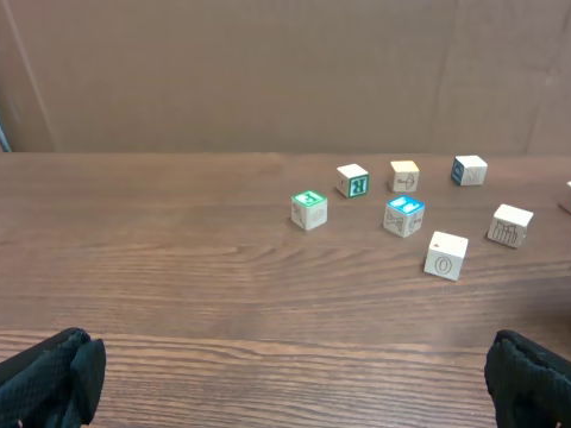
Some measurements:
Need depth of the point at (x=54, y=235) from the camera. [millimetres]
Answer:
about 433 mm
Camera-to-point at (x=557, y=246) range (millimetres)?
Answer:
about 387 mm
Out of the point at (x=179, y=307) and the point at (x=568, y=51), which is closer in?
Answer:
the point at (x=179, y=307)
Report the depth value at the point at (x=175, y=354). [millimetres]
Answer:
about 292 mm
